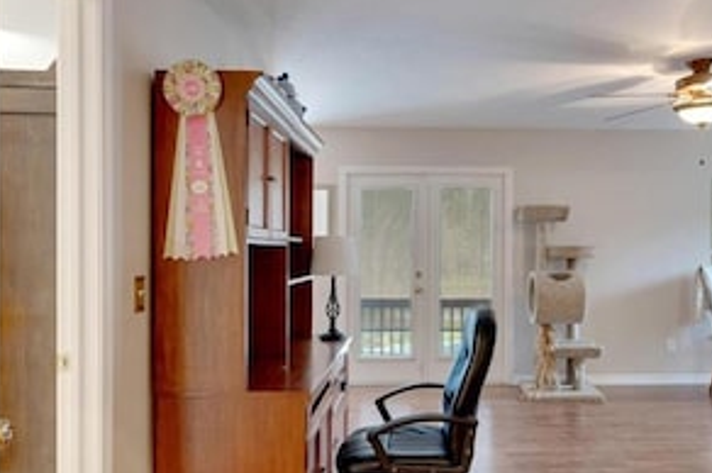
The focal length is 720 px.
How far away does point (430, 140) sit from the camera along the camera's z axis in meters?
6.64

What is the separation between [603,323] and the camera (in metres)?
6.48

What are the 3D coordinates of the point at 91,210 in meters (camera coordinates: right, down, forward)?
(-0.77, -0.07, 2.25)

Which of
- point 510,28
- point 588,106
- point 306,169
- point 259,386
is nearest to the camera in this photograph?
point 259,386

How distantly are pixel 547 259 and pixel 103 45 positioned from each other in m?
4.80

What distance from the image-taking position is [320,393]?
115 inches

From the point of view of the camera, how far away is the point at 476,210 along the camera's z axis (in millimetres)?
6608

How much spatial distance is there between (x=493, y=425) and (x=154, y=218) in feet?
10.8

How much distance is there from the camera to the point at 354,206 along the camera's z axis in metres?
6.68

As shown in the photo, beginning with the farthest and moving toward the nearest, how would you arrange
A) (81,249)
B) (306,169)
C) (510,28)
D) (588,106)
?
(588,106)
(306,169)
(510,28)
(81,249)

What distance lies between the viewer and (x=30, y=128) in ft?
8.28

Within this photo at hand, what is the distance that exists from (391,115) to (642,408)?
313 centimetres

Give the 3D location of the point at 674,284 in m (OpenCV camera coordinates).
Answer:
(2.98, 0.45, 6.44)

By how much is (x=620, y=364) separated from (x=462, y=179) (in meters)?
2.27

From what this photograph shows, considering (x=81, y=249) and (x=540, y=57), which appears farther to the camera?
(x=540, y=57)

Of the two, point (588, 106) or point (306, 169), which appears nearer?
point (306, 169)

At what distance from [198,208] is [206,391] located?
2.10ft

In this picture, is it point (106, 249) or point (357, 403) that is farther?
point (357, 403)

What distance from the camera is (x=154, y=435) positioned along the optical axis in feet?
8.62

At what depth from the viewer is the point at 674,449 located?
4.33 metres

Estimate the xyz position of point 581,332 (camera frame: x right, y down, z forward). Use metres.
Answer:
(2.10, 0.90, 6.47)

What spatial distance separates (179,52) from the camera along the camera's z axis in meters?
2.97

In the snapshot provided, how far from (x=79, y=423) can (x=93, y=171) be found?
748 millimetres
